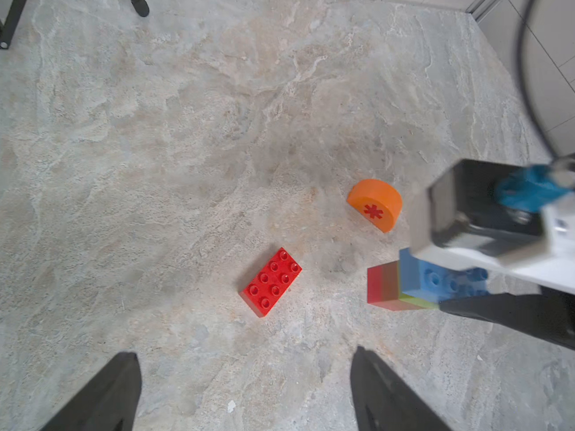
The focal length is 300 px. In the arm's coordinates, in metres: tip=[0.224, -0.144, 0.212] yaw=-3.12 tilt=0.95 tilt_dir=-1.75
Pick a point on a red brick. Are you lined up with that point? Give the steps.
Red brick: pixel (271, 283)
Where the gripper would land if it went straight down: (188, 353)
Error right in the image ≈ 0.074 m
Error up in the image ≈ 0.058 m
Image right, in the arm's axes = (cos(yaw), sin(yaw)) = (cos(-3.12), sin(-3.12)) = (-1.000, -0.022)
Image up, in the arm's axes = (-sin(yaw), cos(yaw)) = (0.022, -1.000)
Move = error right × image right + error up × image up = 0.074 × (-1.000, -0.022) + 0.058 × (0.022, -1.000) = (-0.073, -0.060) m
New position = tip + move = (0.224, -0.144) + (-0.073, -0.060) = (0.151, -0.204) m
Length of the move = √((-0.073)² + (-0.060)²) = 0.094 m
Lined up (within 0.02 m)? 0.094 ≥ 0.02, so no
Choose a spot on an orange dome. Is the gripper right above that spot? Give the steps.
Orange dome: pixel (374, 205)
Where the gripper would land if it went straight down: (188, 353)
Error right in the image ≈ 0.207 m
Error up in the image ≈ 0.150 m
Image right, in the arm's axes = (cos(yaw), sin(yaw)) = (cos(-3.12), sin(-3.12)) = (-1.000, -0.022)
Image up, in the arm's axes = (-sin(yaw), cos(yaw)) = (0.022, -1.000)
Move = error right × image right + error up × image up = 0.207 × (-1.000, -0.022) + 0.150 × (0.022, -1.000) = (-0.204, -0.155) m
New position = tip + move = (0.224, -0.144) + (-0.204, -0.155) = (0.020, -0.299) m
Length of the move = √((-0.204)² + (-0.155)²) = 0.256 m
Lined up (within 0.02 m)? 0.256 ≥ 0.02, so no
